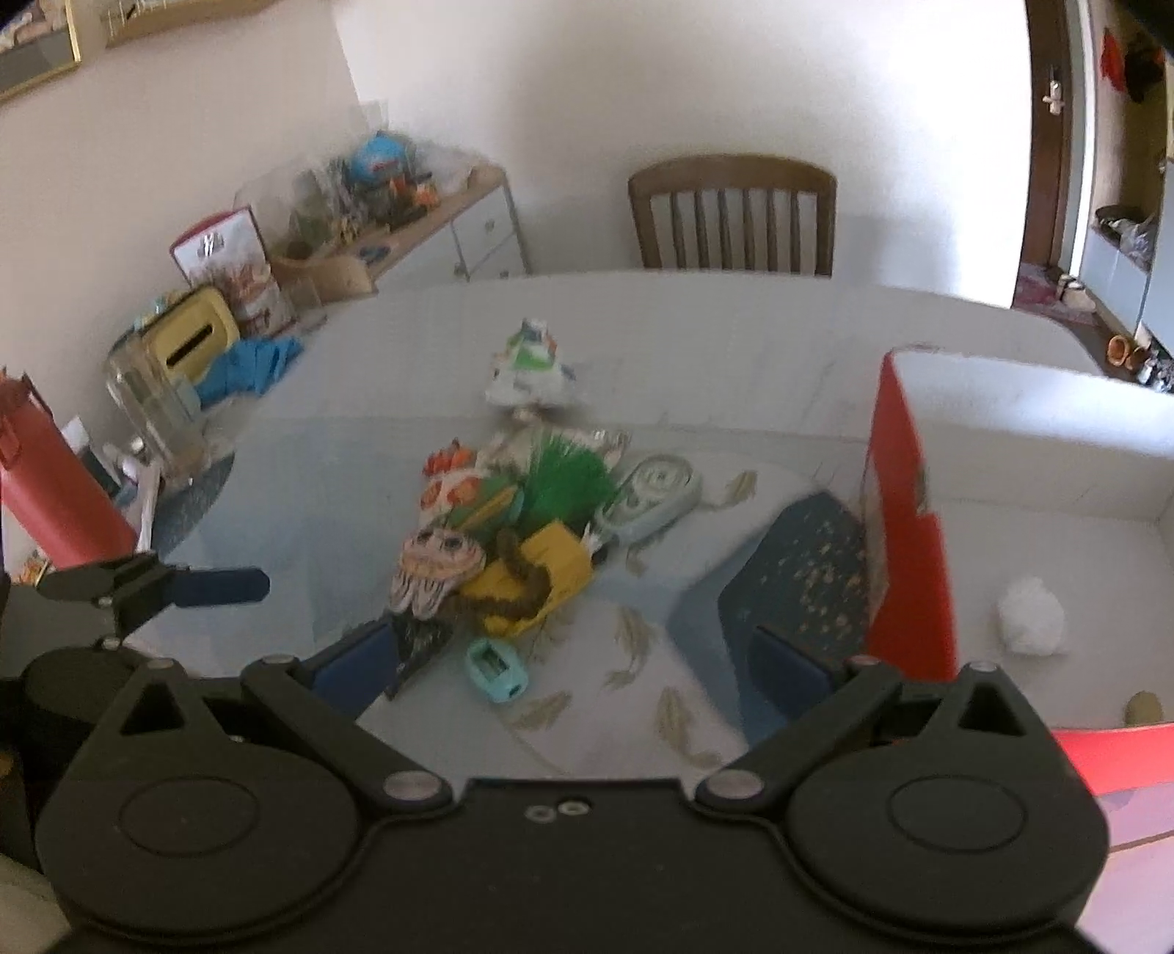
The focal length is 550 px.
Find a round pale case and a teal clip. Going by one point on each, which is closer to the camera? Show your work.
Round pale case: at (650, 492), depth ≈ 35.1 cm
Teal clip: at (496, 670), depth ≈ 28.2 cm
Depths: 28.2 < 35.1
Answer: teal clip
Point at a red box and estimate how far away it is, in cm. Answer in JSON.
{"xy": [907, 529], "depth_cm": 21.0}
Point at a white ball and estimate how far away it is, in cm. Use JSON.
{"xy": [1032, 615], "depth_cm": 21.8}
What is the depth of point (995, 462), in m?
0.273
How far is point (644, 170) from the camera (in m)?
1.005
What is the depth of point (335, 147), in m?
1.052
